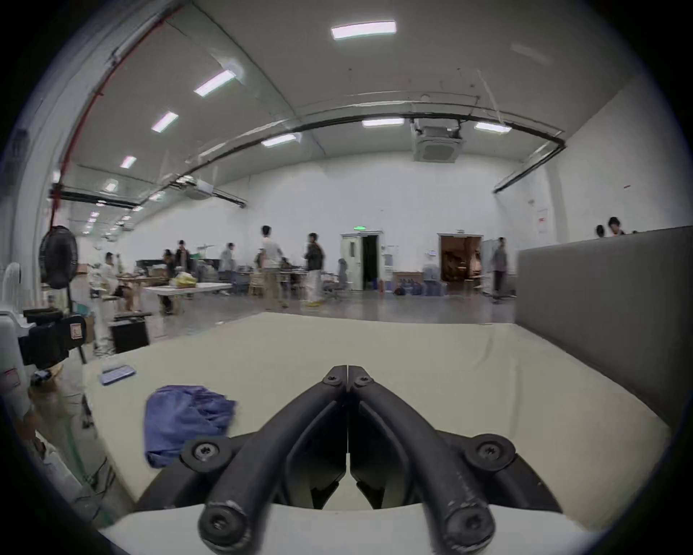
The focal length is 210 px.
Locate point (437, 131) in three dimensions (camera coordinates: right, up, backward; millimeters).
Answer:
(1721, 2771, -3007)

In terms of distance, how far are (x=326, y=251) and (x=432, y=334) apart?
21.907 feet

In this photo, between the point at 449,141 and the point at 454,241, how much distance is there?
4296 millimetres

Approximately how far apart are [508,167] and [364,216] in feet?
20.410

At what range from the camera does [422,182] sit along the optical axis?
6.534 metres

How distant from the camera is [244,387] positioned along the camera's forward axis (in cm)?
54.3

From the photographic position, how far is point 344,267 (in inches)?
203.39

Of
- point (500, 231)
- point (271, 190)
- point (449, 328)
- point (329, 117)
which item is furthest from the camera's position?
point (271, 190)

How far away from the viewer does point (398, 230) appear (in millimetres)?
6850

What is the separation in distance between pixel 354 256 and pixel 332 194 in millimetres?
2489

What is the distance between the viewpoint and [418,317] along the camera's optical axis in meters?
3.699

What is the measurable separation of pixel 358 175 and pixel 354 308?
5175 millimetres

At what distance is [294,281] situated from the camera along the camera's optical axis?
6.235 metres

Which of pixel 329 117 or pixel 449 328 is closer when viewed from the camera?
pixel 449 328

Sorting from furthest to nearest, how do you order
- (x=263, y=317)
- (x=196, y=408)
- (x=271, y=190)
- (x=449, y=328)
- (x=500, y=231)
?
1. (x=271, y=190)
2. (x=500, y=231)
3. (x=263, y=317)
4. (x=449, y=328)
5. (x=196, y=408)

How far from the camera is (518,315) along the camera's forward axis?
1.032 metres

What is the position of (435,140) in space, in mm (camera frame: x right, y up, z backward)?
(1695, 2602, -3100)

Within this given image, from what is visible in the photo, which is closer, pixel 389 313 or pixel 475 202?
pixel 389 313

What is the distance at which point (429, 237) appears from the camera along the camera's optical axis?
21.644ft

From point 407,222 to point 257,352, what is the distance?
682.3 centimetres

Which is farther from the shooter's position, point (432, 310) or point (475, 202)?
point (475, 202)

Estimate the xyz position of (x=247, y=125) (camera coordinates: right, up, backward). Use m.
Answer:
(-2.934, 4.477, -4.503)

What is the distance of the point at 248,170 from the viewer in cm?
768.8
